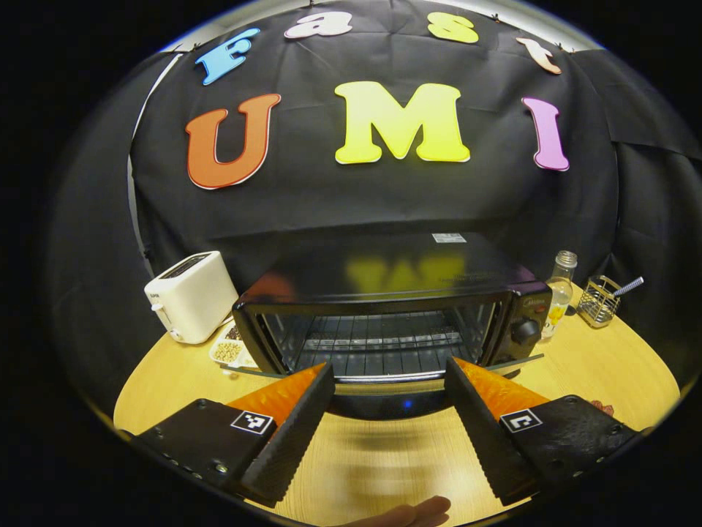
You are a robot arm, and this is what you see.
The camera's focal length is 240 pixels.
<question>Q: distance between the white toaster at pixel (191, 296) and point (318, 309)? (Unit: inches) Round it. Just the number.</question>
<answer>13</answer>
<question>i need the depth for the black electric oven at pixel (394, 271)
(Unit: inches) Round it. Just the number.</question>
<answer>9</answer>
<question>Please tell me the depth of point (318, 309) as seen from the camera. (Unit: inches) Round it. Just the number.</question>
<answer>7</answer>
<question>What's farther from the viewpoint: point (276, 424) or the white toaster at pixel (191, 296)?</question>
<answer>white toaster at pixel (191, 296)</answer>
